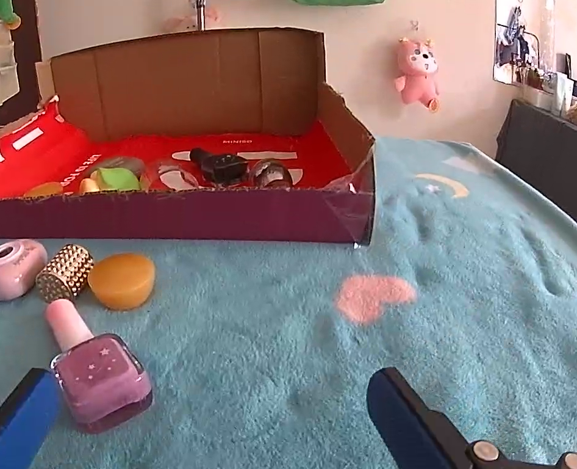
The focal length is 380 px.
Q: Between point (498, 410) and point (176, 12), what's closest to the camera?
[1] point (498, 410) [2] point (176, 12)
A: 1
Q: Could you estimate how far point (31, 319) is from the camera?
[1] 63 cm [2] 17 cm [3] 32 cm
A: 2
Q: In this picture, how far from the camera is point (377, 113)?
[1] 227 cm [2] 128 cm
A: 2
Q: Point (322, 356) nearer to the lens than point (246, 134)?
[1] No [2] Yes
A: 2
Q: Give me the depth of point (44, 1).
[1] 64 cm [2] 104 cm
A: 2
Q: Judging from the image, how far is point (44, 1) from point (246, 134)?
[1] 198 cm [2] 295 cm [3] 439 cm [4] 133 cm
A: 4
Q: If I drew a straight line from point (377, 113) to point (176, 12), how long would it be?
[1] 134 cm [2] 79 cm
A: 2
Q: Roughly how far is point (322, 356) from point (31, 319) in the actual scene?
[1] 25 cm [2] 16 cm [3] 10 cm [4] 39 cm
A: 2
